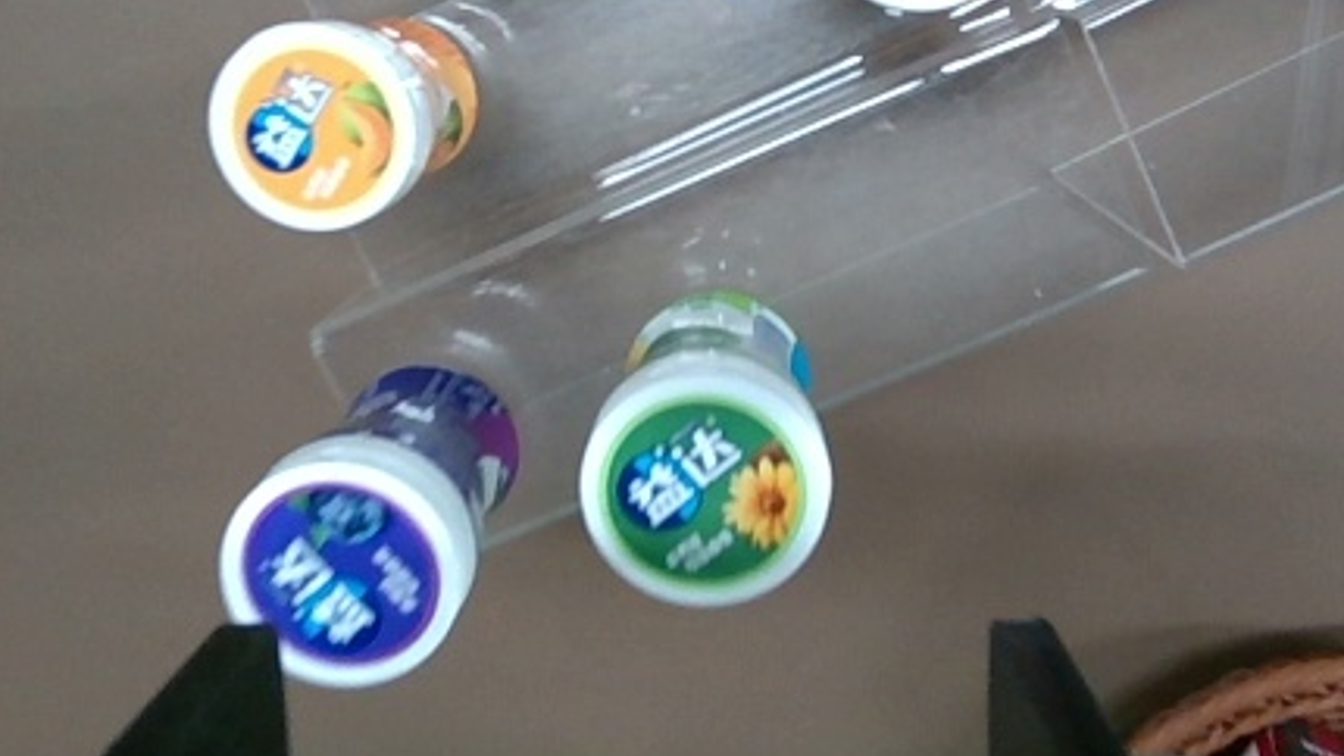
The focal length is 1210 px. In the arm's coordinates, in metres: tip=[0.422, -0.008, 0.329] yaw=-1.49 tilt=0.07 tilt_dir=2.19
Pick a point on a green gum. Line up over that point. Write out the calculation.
Green gum: pixel (704, 476)
Going straight down, the gripper lands at: (709, 384)
Offset right in the image ~ -0.002 m
Offset up in the image ~ -0.020 m
Image right, in the arm's axes = (cos(yaw), sin(yaw)) = (cos(-1.49), sin(-1.49)) = (0.081, -0.997)
Image up, in the arm's axes = (-sin(yaw), cos(yaw)) = (0.997, 0.081)
Move = offset right * image right + offset up * image up = -0.002 * (0.081, -0.997) + (-0.020) * (0.997, 0.081) = (-0.020, 0.000) m
New position = tip + move = (0.422, -0.008) + (-0.020, 0.000) = (0.402, -0.008) m
Distance to move = sqrt((-0.020)**2 + 0.000**2) = 0.02000 m
Lined up before moving (within 0.02 m)? 0.02000 >= 0.02, so no
